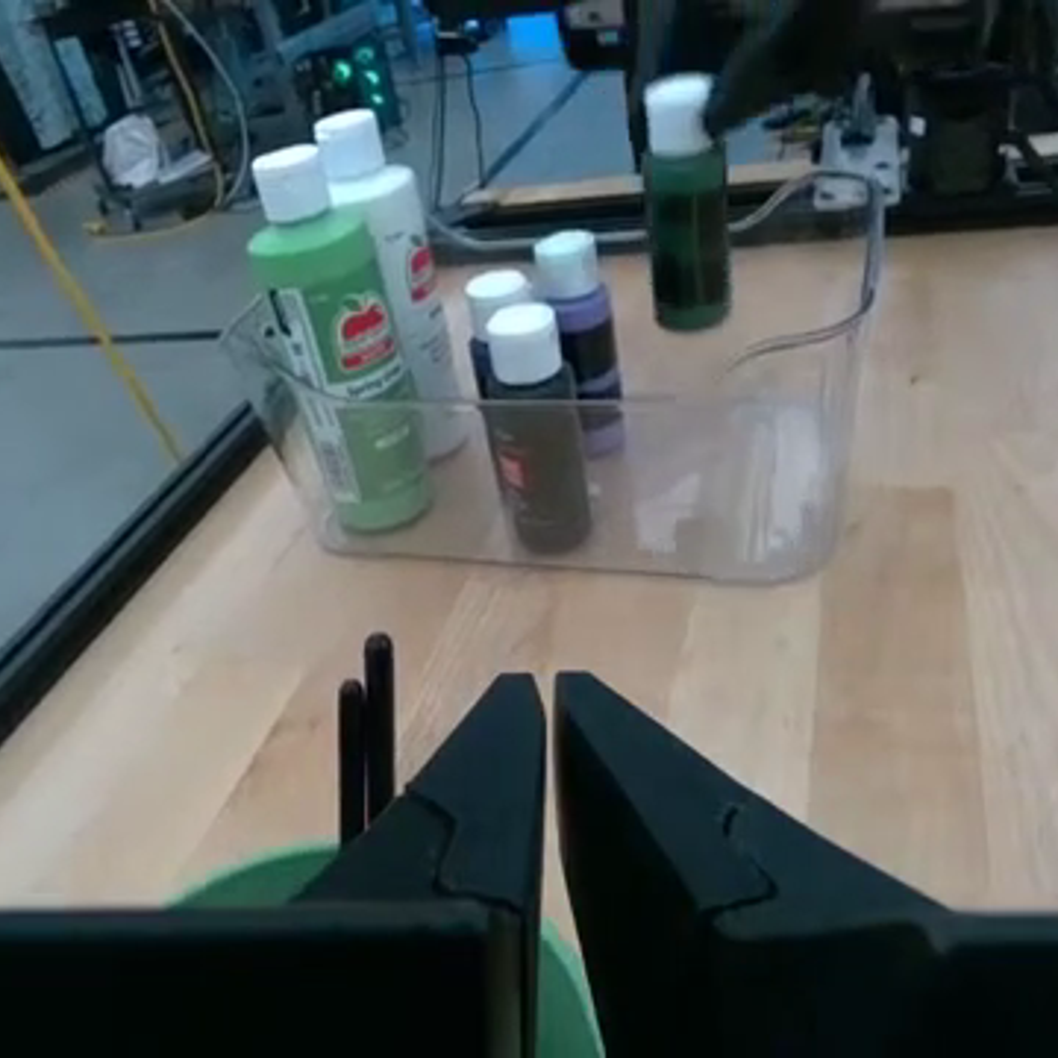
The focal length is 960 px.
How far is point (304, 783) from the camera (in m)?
0.33
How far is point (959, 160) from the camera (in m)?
0.57
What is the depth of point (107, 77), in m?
4.17
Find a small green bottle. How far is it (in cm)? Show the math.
Pixel: (686, 163)
Edge pixels: (648, 204), (724, 200)
Span in the image = √((724 - 648)² + (204 - 200)²) = 76 px
True span ≈ 3.0 cm
Depth = focal length · true span / span in the image = 960 · 3.0 / 76 = 37.9 cm
